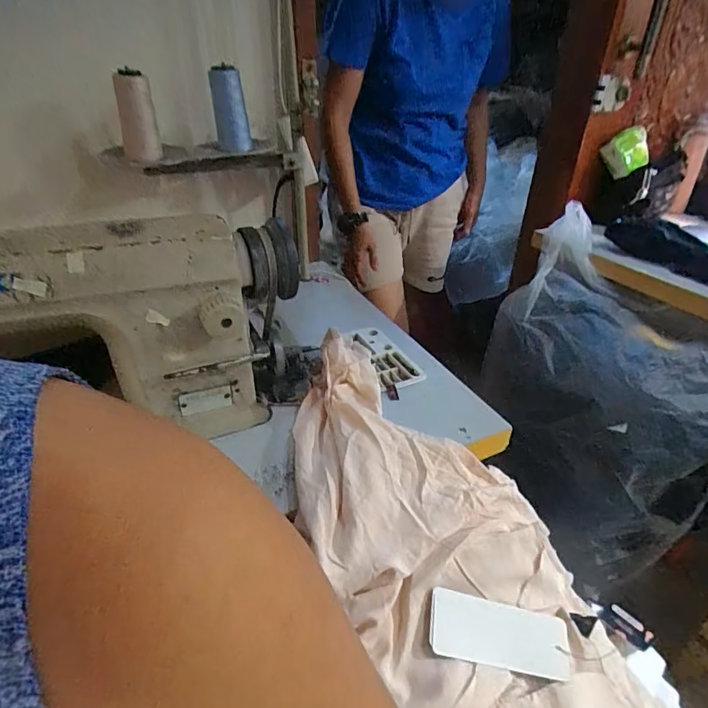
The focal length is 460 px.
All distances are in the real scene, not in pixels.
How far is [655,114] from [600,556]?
4.270ft

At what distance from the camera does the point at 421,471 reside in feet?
1.55

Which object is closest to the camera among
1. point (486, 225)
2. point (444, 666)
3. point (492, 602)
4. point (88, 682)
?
point (88, 682)

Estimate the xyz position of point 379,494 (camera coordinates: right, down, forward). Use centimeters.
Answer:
(2.4, 13.1, 43.0)

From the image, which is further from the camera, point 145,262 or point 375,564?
point 145,262

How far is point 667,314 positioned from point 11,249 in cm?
116.2

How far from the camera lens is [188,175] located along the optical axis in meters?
0.73

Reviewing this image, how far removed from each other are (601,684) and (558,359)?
659 mm

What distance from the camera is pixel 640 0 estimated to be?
111.3 cm

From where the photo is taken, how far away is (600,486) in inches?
35.42

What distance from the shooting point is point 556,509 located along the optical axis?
0.94 metres

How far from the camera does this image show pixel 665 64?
50.43 inches

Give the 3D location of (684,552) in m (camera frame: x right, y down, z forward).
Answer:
(0.669, 0.403, 0.931)

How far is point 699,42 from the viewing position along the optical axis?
136.8 centimetres

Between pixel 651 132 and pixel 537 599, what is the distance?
1.58 meters

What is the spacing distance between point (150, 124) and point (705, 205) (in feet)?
5.53

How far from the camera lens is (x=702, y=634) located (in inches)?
35.29

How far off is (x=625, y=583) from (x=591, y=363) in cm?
49.5

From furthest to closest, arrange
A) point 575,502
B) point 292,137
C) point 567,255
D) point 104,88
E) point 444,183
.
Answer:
point 444,183, point 567,255, point 575,502, point 292,137, point 104,88

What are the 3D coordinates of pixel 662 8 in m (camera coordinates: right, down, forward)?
(0.792, -0.888, 1.180)

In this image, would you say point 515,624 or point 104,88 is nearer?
point 515,624

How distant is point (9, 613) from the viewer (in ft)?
0.35

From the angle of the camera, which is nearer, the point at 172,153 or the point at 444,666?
the point at 444,666
